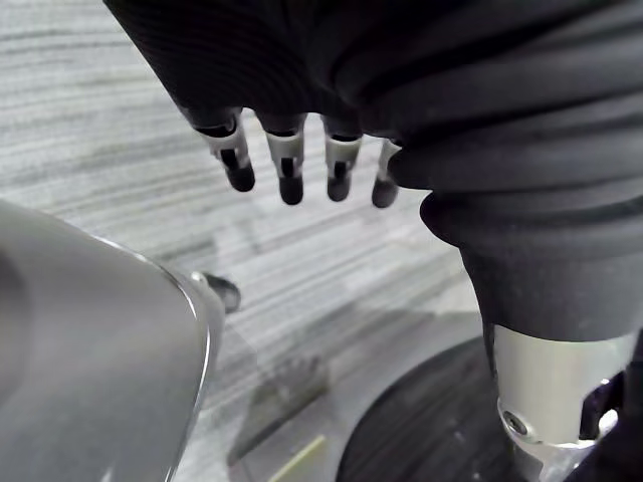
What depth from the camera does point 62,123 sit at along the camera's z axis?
0.508m

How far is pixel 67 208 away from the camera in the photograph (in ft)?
1.603

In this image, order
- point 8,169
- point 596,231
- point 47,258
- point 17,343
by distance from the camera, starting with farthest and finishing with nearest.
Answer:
point 8,169
point 47,258
point 17,343
point 596,231

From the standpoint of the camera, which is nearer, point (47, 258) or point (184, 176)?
point (47, 258)

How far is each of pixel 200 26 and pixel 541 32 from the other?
0.069m

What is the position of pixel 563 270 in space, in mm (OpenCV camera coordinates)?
(42, 4, 54)

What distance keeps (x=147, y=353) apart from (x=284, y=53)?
142 mm

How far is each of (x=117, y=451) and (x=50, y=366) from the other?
0.145 ft

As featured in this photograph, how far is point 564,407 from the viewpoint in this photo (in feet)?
0.260

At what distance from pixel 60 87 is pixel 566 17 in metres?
0.733

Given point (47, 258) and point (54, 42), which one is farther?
point (54, 42)

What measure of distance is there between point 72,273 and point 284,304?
461mm

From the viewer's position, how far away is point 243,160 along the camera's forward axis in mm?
160

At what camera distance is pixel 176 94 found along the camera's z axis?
100mm

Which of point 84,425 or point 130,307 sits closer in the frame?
point 84,425

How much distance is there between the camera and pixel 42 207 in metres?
0.476

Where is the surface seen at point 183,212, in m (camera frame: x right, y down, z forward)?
(-0.270, -0.069, 0.553)

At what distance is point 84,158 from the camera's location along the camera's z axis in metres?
0.511

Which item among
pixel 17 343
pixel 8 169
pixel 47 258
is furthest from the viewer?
pixel 8 169

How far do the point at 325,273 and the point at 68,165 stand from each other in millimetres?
484

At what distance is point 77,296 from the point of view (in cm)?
13.8

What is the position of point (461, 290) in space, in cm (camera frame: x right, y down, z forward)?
(33.2, 10.3, 76.8)

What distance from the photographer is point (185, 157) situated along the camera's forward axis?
572mm
